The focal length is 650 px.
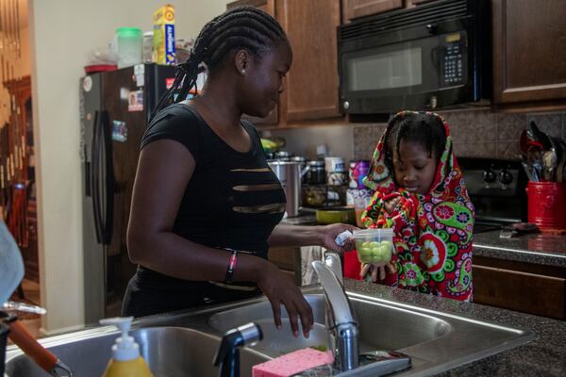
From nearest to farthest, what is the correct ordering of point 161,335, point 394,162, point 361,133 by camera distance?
point 161,335
point 394,162
point 361,133

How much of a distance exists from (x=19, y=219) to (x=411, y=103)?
14.9 feet

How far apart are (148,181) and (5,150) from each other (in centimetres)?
492

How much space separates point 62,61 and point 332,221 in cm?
209

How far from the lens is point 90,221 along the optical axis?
3.91 metres

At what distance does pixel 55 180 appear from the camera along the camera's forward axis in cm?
398

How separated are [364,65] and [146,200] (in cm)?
203

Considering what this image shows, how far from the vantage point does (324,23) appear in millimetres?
3213

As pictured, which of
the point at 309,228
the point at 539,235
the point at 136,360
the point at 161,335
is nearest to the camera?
the point at 136,360

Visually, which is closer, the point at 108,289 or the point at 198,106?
the point at 198,106

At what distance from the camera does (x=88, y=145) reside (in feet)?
12.8

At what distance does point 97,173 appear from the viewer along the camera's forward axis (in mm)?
3777

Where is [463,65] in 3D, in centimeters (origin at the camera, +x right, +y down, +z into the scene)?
(70, -48, 250)

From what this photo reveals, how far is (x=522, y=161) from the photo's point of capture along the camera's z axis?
261cm

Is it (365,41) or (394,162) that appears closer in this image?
(394,162)

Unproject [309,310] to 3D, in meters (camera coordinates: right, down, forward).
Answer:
(0.04, 0.18, 0.96)

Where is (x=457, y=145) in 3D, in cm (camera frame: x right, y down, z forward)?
(80, -20, 297)

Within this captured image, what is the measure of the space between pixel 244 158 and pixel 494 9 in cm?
157

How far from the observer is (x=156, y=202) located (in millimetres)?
1130

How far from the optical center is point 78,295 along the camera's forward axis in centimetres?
408

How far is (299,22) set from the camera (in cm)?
337

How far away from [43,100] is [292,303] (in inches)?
134

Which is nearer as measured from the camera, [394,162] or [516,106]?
[394,162]
